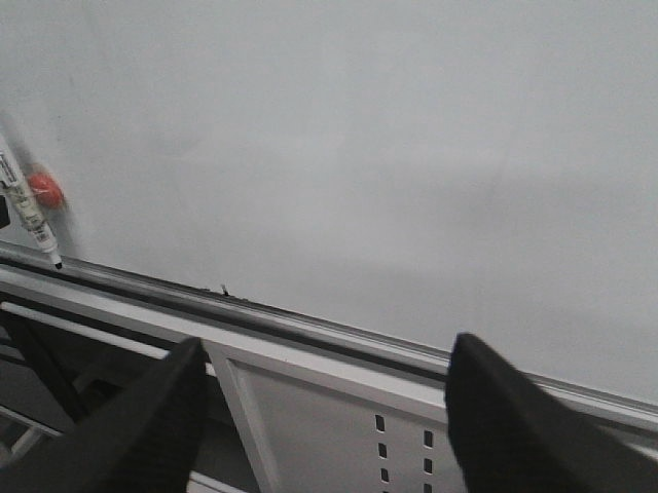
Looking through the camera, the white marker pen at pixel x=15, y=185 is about 35 centimetres away.
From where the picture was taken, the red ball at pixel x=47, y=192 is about 37 centimetres away.
